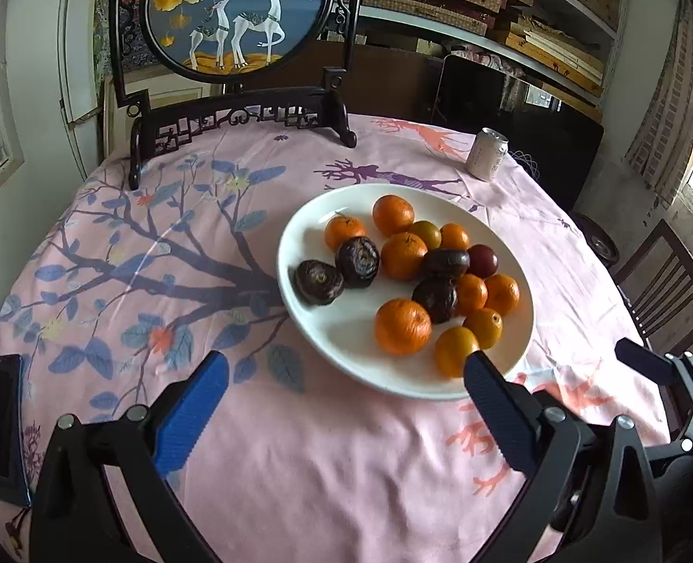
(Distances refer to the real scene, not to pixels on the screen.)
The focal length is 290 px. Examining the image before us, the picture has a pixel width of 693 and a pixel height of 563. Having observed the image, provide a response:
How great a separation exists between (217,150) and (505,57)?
136.9 centimetres

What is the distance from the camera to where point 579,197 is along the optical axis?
1174mm

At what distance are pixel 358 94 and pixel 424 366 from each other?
1102 mm

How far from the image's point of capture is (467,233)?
0.328 m

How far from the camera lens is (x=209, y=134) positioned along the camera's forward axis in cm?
44.4

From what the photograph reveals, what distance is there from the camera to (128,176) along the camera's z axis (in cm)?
35.4

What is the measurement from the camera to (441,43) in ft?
3.037

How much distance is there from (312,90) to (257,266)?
1.185ft

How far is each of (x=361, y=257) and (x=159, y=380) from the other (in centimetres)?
20.0

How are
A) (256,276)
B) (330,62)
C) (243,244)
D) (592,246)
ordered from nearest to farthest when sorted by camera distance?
(256,276)
(243,244)
(330,62)
(592,246)

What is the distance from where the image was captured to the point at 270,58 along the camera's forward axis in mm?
359

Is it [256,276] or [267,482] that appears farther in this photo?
[256,276]

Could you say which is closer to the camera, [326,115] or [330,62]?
[326,115]

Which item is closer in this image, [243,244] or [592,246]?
[243,244]

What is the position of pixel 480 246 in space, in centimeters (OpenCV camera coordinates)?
(13.9, -3.5, 27.7)

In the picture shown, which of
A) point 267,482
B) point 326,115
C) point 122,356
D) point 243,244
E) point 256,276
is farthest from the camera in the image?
point 326,115

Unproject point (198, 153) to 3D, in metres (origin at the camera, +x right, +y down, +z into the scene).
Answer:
(-0.242, -0.207, 0.400)

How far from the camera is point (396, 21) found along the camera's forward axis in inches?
31.19

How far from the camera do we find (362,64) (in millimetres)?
895

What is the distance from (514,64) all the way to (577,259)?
124.3cm

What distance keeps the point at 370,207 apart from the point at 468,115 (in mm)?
1005

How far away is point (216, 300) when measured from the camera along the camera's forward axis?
242mm

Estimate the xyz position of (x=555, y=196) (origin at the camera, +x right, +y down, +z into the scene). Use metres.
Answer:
(1.099, -0.431, 1.200)
